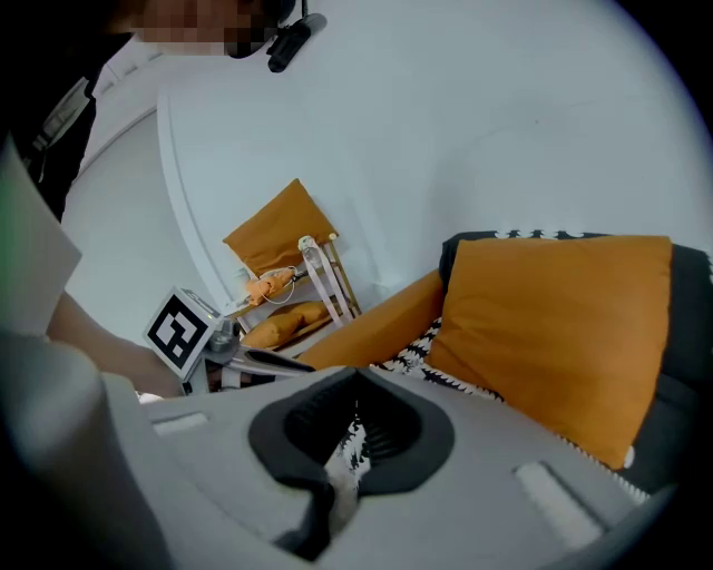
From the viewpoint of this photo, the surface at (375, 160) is 745 mm away.
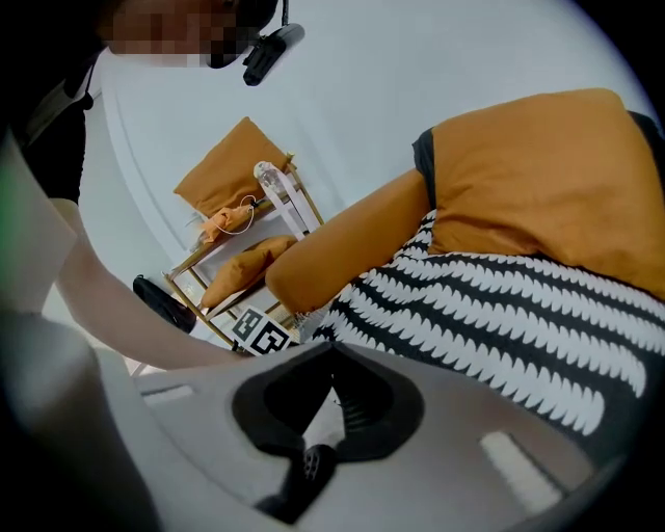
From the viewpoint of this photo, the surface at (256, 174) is 569 mm away.
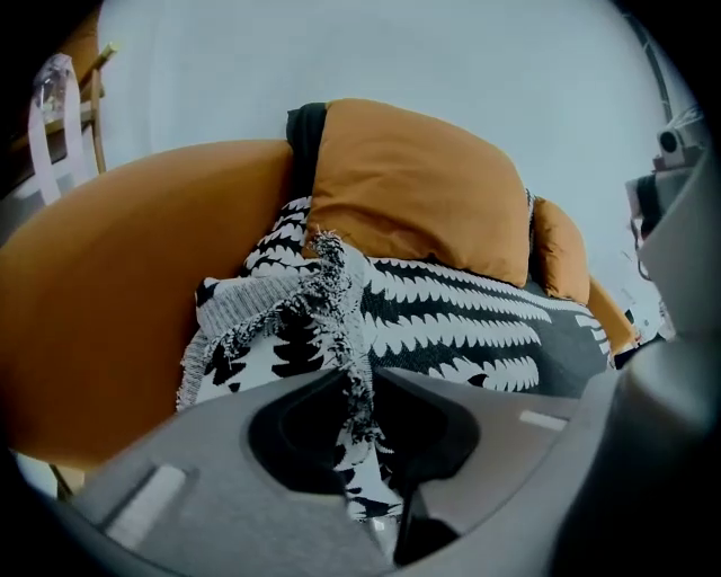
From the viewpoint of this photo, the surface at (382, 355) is 153 mm away.
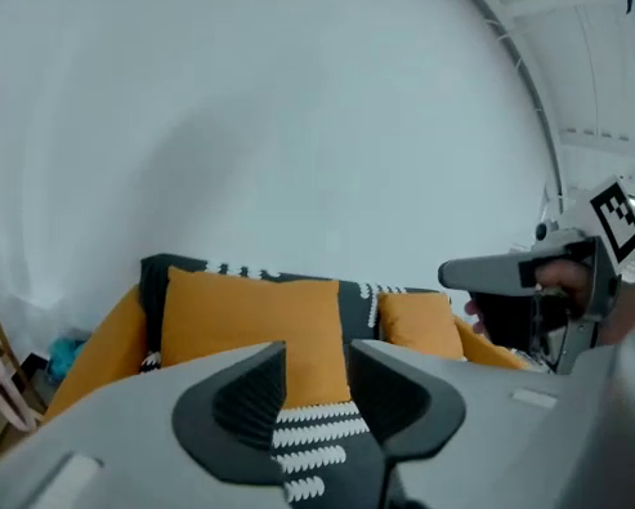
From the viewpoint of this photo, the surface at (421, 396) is 58 mm away.
